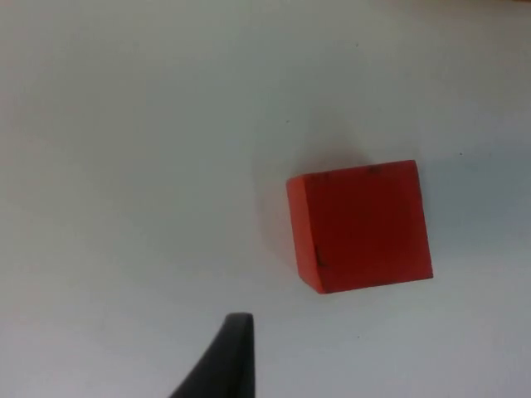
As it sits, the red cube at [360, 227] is 5cm tall.
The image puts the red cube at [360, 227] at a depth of 21cm.
